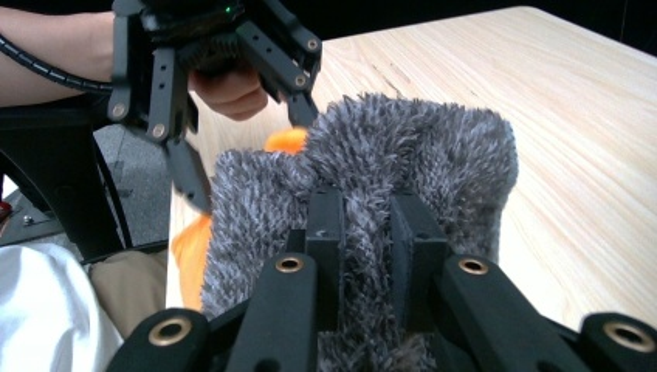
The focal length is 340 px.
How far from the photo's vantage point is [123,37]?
160 mm

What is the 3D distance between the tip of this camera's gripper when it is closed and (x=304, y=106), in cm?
7.2

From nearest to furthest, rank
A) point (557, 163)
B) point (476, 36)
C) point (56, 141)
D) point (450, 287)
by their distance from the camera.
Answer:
1. point (450, 287)
2. point (557, 163)
3. point (56, 141)
4. point (476, 36)

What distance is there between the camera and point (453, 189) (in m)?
0.09

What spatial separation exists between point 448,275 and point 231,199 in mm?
57

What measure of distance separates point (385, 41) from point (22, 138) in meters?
0.48

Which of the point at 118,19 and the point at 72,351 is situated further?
the point at 72,351

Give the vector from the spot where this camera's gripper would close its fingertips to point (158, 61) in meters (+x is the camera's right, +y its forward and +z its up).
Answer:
(-0.091, 0.051, 0.070)

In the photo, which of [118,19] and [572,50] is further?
[572,50]

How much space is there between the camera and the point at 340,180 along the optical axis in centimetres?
9.1

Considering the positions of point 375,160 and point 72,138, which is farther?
point 72,138

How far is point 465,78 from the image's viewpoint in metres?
0.42

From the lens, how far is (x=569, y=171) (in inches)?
11.62

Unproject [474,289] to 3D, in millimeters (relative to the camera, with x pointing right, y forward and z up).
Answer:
(27, 62, -19)

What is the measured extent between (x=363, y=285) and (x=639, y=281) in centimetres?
24.1

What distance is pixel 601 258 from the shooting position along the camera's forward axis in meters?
0.23

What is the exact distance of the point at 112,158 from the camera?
1488mm

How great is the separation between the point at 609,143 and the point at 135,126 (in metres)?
0.40

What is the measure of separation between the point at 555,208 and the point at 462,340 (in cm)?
25.9

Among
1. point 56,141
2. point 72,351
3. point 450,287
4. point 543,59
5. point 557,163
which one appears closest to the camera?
point 450,287

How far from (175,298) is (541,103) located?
1.344ft

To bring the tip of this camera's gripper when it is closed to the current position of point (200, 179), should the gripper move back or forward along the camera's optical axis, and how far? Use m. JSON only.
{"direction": "forward", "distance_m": 0.037}

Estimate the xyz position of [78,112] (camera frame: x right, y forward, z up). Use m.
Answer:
(-0.251, 0.336, 0.075)

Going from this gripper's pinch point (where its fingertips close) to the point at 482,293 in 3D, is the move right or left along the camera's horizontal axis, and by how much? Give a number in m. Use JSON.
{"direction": "right", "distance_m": 0.019}

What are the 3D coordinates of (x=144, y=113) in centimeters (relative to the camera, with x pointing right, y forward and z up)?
(-8.8, 16.1, 3.5)

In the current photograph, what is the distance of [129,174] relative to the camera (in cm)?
140.7

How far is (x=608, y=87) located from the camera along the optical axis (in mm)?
389
